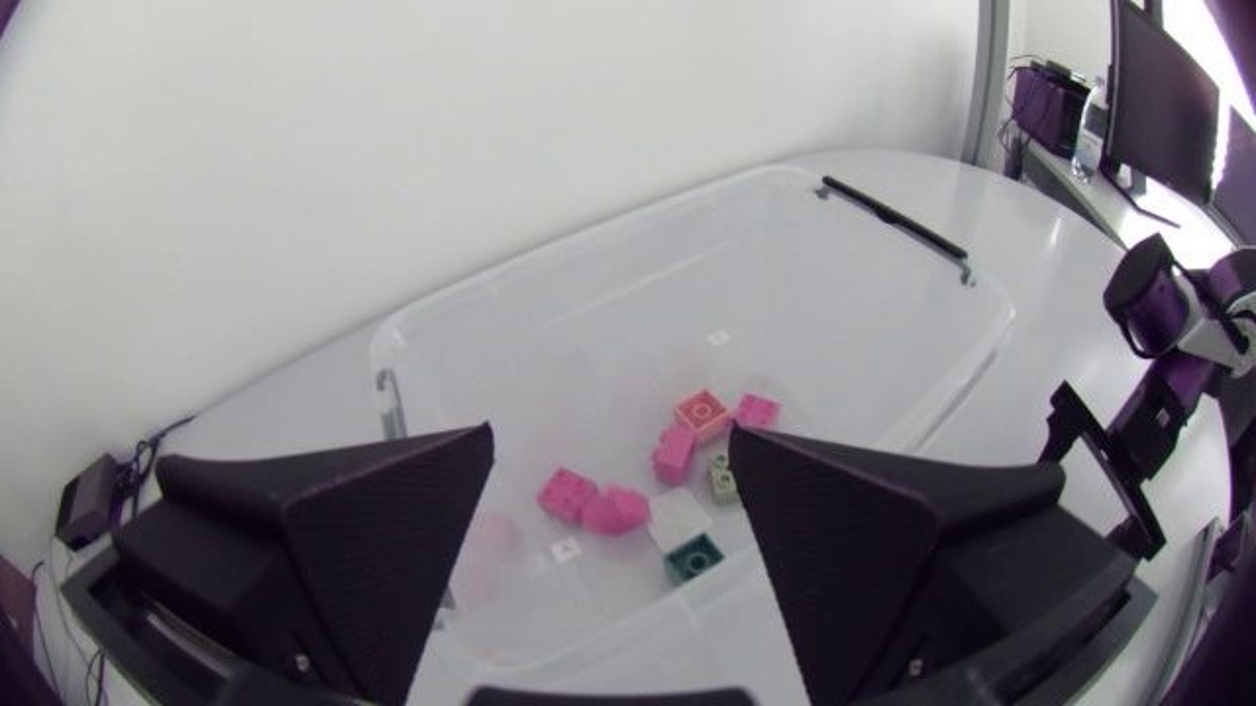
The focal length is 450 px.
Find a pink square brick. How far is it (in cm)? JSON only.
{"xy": [699, 410], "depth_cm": 32.7}
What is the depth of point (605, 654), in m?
0.09
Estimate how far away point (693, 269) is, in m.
0.28
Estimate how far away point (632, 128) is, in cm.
55.0
